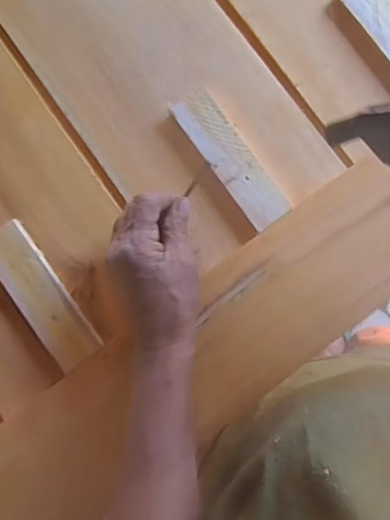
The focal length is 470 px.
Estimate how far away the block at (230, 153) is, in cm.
46.7
